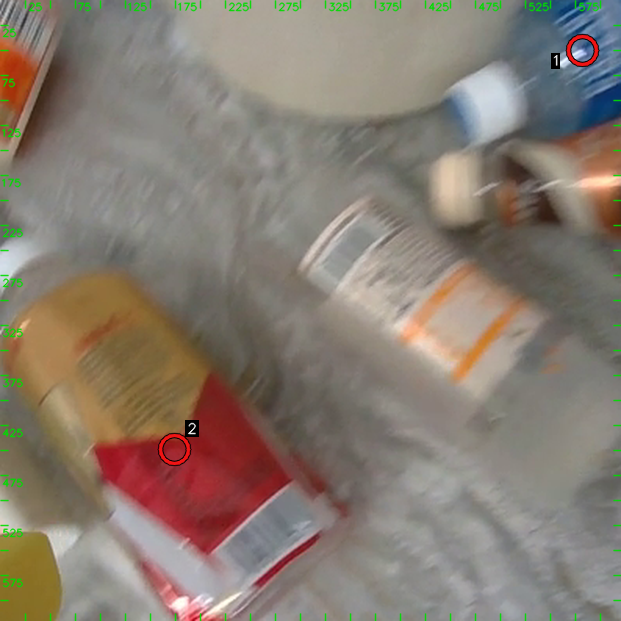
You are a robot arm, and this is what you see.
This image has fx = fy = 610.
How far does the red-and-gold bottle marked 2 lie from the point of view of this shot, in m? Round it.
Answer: Approximately 0.20 m.
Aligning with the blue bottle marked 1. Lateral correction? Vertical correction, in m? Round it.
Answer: Right: 0.09 m / up: 0.07 m.
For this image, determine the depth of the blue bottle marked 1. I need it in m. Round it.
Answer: Approximately 0.24 m.
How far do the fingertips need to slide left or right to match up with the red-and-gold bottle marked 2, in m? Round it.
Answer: Left: 0.06 m.
